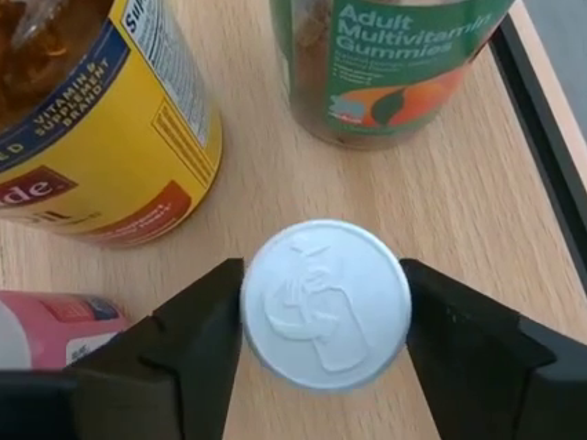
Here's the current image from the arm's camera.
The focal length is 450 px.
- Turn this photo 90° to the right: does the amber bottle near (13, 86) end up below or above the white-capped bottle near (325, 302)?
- Above
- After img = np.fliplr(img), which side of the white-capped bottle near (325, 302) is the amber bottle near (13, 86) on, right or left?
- Right
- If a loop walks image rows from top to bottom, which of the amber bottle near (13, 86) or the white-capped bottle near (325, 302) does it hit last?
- The white-capped bottle
